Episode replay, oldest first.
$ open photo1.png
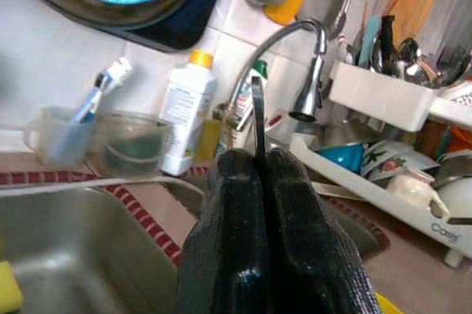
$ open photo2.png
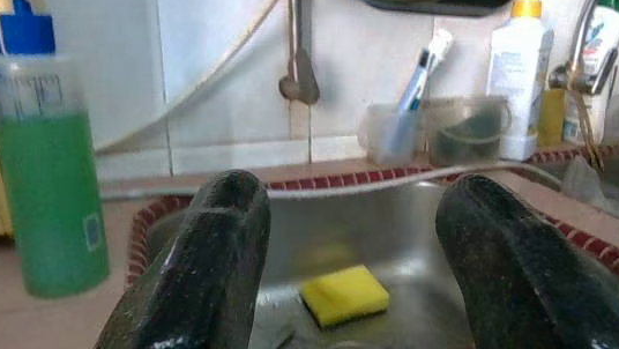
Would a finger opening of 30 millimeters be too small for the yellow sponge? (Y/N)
Y.
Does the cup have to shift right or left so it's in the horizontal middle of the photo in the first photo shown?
Right.
